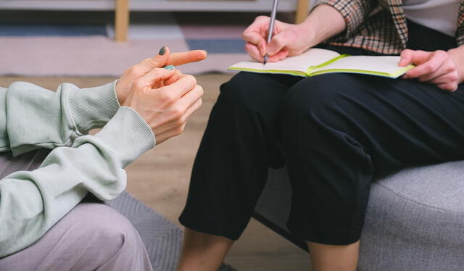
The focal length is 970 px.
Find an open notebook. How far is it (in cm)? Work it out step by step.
Position in the image: (328, 65)
Edge pixels: (232, 65), (413, 67)
Size in the image = √((413 - 232)² + (67 - 65)²) = 181 px
True size ≈ 27.0 cm
Depth = focal length · true size / size in the image = 970 · 27.0 / 181 = 144.7 cm
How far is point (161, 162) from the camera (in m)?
1.954
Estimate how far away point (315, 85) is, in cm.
139.0
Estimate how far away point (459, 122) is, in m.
1.416
